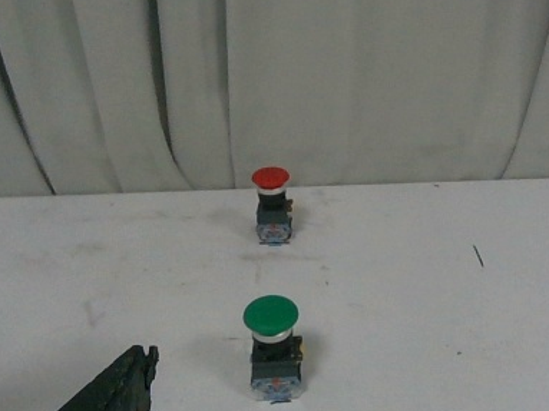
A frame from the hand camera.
What about the cap located at column 273, row 314, within 700mm of the jaw tips?
Answer: Yes.
